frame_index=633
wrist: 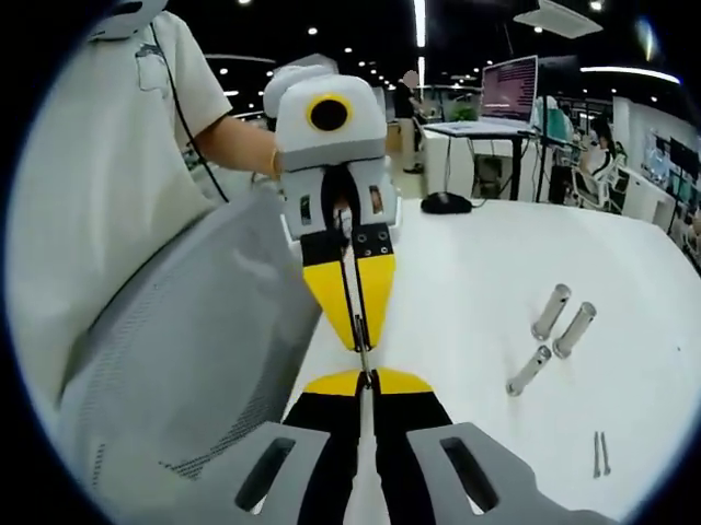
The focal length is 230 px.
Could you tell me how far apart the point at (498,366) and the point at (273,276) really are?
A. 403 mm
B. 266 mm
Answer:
B.
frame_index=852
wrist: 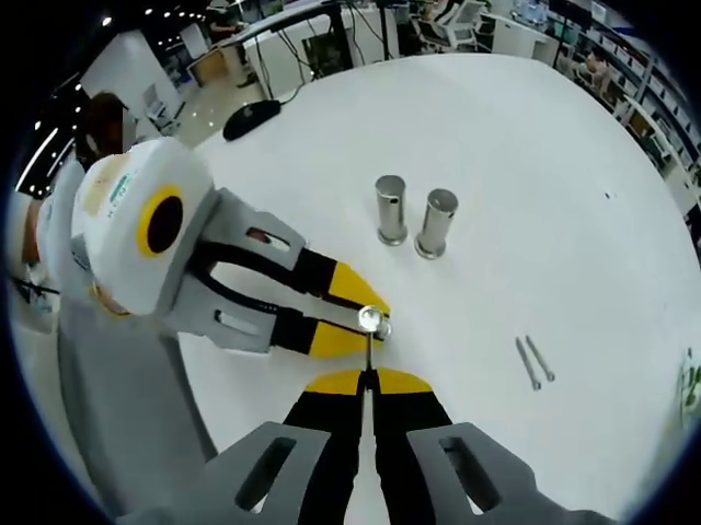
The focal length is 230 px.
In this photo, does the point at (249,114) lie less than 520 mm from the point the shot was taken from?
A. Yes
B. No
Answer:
A.
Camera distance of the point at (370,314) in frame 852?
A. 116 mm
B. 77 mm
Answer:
A.
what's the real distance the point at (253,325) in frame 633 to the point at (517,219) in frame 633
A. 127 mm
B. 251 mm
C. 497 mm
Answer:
C.
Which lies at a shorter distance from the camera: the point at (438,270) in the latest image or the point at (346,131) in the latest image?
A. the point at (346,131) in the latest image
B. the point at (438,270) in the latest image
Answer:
B.
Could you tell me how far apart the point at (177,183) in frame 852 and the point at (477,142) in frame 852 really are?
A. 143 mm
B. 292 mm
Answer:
B.
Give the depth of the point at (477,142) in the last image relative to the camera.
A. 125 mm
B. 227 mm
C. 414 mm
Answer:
B.
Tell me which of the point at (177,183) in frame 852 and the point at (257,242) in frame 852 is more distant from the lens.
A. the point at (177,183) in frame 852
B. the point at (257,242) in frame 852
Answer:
B.
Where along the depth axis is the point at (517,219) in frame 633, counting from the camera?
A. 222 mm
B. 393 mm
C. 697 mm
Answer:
B.
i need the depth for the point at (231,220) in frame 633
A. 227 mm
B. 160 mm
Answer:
A.
